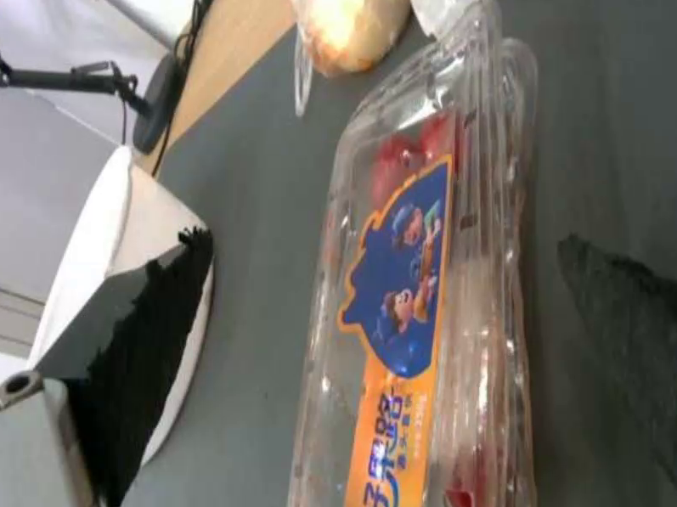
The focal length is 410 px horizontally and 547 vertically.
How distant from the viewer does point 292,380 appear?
0.789 feet

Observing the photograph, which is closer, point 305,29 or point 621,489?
point 621,489

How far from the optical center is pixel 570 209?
0.496 feet

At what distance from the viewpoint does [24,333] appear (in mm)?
871

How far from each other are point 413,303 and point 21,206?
1.105 meters

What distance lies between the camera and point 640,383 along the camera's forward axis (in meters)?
0.086

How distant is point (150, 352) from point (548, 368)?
0.413 ft

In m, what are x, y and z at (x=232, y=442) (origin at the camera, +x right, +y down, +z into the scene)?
(-0.069, 0.092, 0.272)

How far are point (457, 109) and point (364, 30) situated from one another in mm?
115

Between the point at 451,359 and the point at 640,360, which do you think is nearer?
the point at 640,360

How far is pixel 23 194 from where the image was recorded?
96.7 centimetres

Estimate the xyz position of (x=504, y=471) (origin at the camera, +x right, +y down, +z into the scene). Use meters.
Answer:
(0.046, 0.045, 0.113)

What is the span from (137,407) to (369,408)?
82mm

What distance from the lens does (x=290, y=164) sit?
1.062 feet

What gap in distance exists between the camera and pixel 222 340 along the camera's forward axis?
1.064 ft

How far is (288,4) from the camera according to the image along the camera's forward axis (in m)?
0.442

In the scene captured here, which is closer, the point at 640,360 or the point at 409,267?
the point at 640,360

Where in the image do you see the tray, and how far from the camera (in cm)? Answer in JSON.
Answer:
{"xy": [422, 313], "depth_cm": 14.2}
